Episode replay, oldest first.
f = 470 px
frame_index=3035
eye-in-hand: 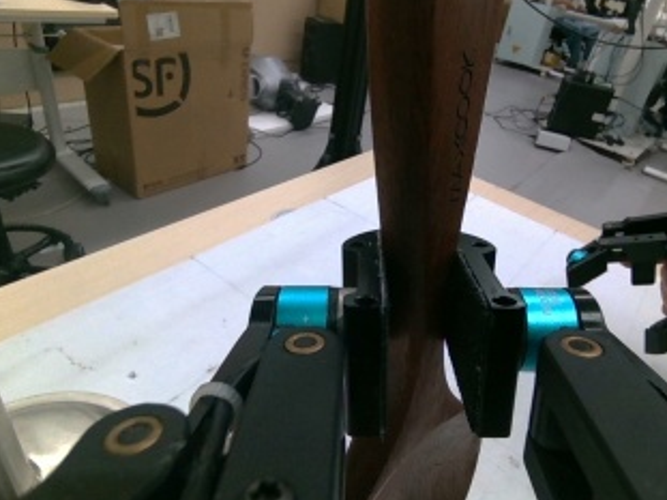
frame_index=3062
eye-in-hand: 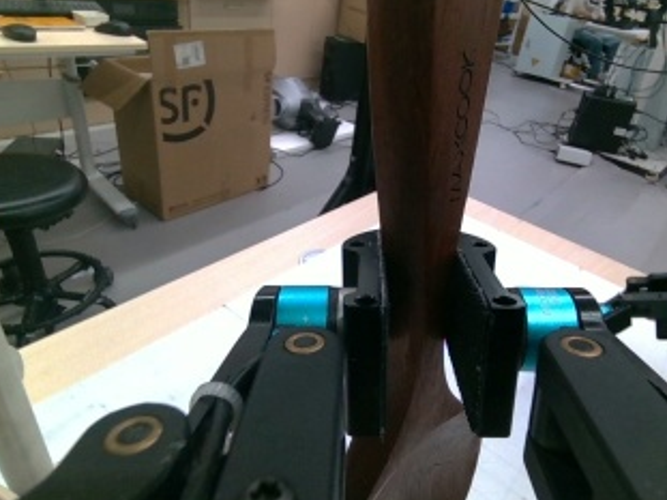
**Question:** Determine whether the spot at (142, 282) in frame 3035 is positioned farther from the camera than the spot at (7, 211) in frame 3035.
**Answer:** No

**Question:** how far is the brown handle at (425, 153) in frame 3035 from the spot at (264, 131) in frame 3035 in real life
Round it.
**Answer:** A straight line from the spot at (264, 131) in frame 3035 to the brown handle at (425, 153) in frame 3035 would be 8 ft long.

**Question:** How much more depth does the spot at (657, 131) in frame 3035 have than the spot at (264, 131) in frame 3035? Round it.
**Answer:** The spot at (657, 131) in frame 3035 sits deeper in the scene than the spot at (264, 131) in frame 3035, by 3 ft.

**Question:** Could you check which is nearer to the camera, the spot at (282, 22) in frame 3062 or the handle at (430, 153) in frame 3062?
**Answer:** From the camera's viewpoint, the closer of the spot at (282, 22) in frame 3062 and the handle at (430, 153) in frame 3062 is the handle at (430, 153) in frame 3062.

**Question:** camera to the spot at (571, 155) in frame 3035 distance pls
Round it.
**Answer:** The distance between the camera and the spot at (571, 155) in frame 3035 comes out to 9 ft.

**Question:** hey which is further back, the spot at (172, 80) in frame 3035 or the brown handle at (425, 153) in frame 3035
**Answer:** Comparing how far the spot at (172, 80) in frame 3035 and the brown handle at (425, 153) in frame 3035 are from the camera, the farther is the spot at (172, 80) in frame 3035.

